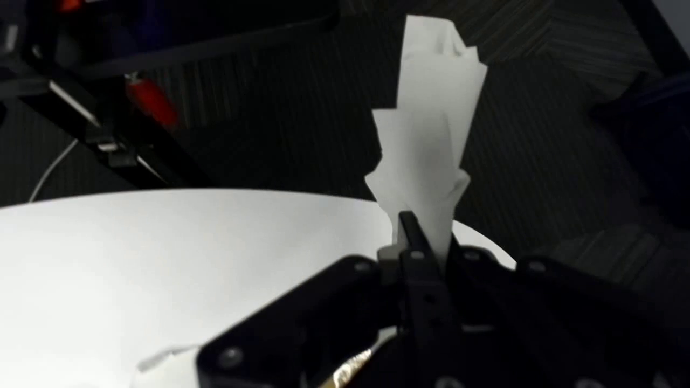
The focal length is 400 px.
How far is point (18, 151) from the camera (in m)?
1.31
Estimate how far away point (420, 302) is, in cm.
9.6
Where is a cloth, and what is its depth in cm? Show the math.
Pixel: (423, 145)
Endpoints: (376, 130), (465, 144)
Span in the image = √((465 - 376)² + (144 - 130)²) = 90 px
Actual span ≈ 3.7 cm
Distance = focal length · actual span / span in the image = 400 · 3.7 / 90 = 16.4 cm
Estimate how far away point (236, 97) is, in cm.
144.2
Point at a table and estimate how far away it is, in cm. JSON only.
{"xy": [162, 258], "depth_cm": 36.6}
